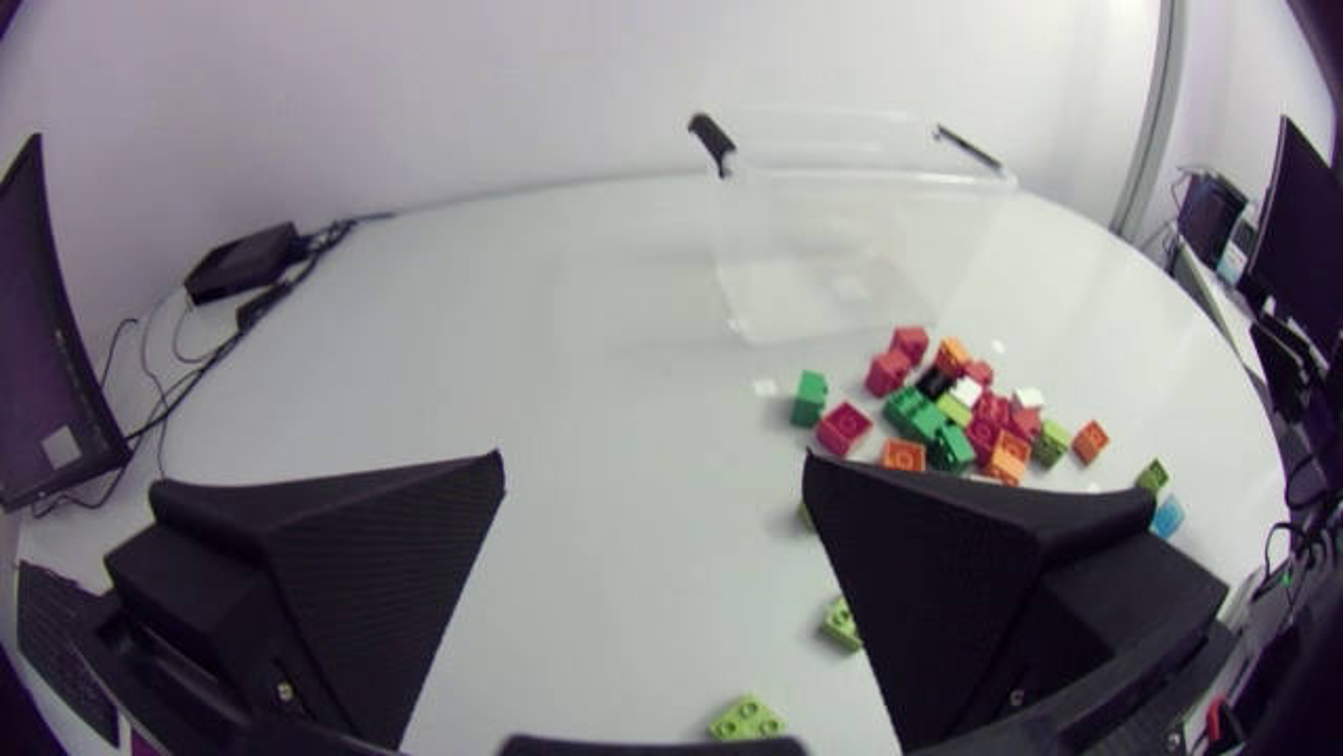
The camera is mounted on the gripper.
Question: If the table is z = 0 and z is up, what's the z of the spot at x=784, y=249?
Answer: Its height is 112 mm.

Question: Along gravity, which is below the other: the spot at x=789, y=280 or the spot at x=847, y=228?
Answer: It's the spot at x=789, y=280.

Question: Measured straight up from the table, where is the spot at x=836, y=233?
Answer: Its height is 125 mm.

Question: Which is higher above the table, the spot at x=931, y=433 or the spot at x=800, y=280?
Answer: It's the spot at x=800, y=280.

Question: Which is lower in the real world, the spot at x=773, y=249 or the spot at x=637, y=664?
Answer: The spot at x=637, y=664 is lower.

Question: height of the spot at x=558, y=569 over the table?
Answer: It's 0 mm up.

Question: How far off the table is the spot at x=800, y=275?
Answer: It's 84 mm up.

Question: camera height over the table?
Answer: It's 300 mm up.

